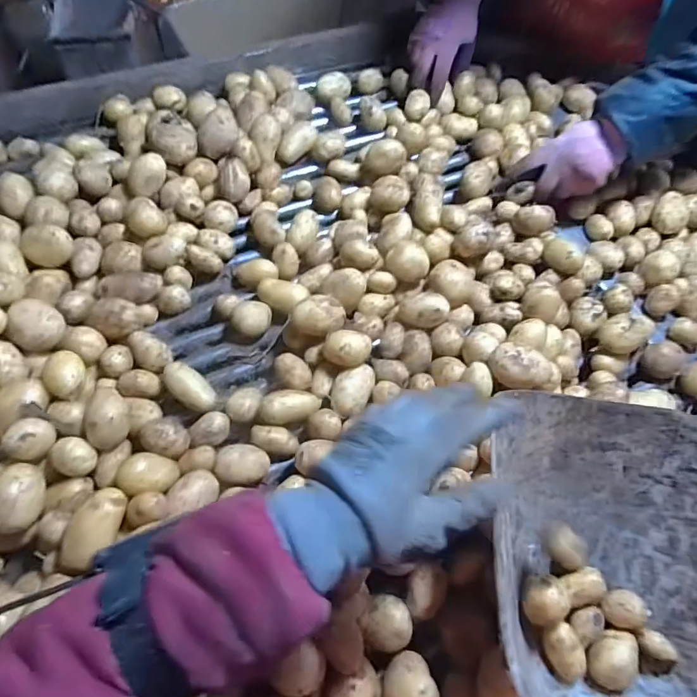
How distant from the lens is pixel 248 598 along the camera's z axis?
0.24m

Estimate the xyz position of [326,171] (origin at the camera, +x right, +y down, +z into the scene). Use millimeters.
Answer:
(-34, -266, 687)

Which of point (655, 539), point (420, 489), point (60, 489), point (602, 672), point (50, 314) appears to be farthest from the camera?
point (50, 314)

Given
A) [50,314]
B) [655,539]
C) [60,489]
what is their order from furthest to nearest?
[50,314] → [60,489] → [655,539]

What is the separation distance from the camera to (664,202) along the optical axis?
2.130ft

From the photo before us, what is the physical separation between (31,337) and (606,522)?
1.892 ft

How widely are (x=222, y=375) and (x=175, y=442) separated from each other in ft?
0.36

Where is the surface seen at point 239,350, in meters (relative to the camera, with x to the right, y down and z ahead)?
(-0.132, 0.002, 0.554)

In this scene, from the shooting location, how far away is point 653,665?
342mm

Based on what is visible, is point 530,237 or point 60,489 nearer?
point 60,489

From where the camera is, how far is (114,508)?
1.307ft

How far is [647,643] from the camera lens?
350 millimetres

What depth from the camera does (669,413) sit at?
38.7 cm

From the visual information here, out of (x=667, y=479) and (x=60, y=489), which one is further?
(x=60, y=489)

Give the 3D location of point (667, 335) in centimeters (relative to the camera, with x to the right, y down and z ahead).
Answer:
(42.0, -1.7, 60.1)

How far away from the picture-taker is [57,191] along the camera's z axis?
0.57 meters

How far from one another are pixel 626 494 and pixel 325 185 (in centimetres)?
51.8

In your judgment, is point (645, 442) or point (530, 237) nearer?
point (645, 442)

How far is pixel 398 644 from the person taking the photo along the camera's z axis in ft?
1.29

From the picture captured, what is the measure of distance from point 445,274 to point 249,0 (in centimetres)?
78.0

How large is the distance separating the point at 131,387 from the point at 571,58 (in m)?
0.88

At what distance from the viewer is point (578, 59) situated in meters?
0.78

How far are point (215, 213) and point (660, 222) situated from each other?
2.030ft
